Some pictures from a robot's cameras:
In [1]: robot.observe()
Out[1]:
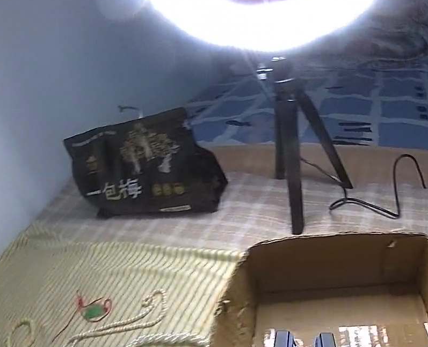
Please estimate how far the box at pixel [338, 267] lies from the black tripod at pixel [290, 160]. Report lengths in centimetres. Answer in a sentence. From the box at pixel [338, 267] to the black tripod at pixel [290, 160] it is 14.7 cm.
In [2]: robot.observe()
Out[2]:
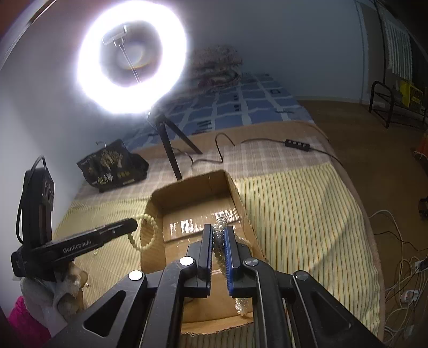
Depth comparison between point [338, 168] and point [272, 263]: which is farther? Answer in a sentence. Of the two, point [338, 168] and point [272, 263], the farther is point [338, 168].
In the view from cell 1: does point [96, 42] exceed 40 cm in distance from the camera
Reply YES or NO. YES
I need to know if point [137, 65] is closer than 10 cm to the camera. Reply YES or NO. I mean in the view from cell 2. NO
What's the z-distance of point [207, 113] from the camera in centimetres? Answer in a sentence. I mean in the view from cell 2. Seen from the camera, point [207, 113] lies at a depth of 74.0 cm.
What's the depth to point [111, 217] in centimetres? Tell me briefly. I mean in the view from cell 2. The distance from the camera to point [111, 217] is 39.8 cm.
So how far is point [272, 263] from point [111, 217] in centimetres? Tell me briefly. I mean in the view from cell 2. The distance from point [272, 263] to point [111, 217] is 42.6 cm.
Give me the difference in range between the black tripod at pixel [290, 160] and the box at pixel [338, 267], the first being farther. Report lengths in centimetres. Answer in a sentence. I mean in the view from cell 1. Seen from the camera, the black tripod at pixel [290, 160] lies further off than the box at pixel [338, 267] by about 10.7 cm.
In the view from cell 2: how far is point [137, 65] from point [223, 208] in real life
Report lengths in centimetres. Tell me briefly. The straight-line distance between point [223, 208] and point [137, 65] is 36.2 cm.
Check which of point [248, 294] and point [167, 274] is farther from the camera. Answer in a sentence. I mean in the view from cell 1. From the camera's viewpoint, the farther of point [248, 294] and point [167, 274] is point [167, 274].
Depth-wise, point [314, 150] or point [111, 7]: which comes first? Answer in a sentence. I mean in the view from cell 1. Between point [314, 150] and point [111, 7], the one more in the foreground is point [314, 150].
